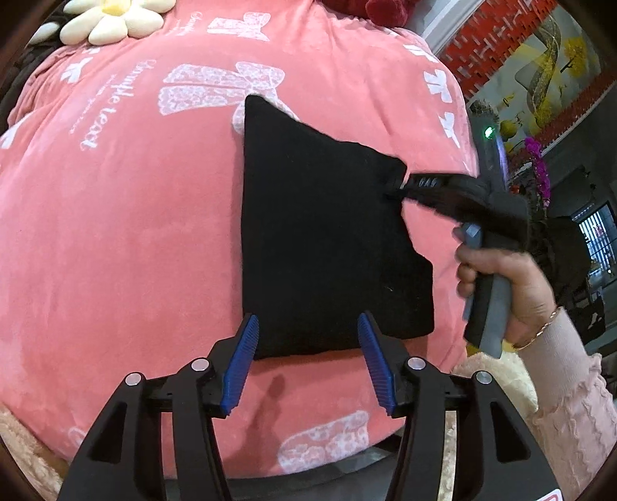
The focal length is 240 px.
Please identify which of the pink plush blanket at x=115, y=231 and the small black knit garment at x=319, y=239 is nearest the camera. The closer one is the pink plush blanket.
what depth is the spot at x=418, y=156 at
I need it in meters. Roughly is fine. The camera is 0.44 m from the spot at x=418, y=156.
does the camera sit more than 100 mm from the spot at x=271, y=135 Yes.
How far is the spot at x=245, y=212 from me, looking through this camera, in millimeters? Looks like 199 mm.
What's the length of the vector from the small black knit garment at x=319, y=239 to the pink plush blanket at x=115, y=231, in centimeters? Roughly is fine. Roughly 18 cm in a straight line.
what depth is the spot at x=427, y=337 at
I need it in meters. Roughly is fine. Close to 0.26 m.
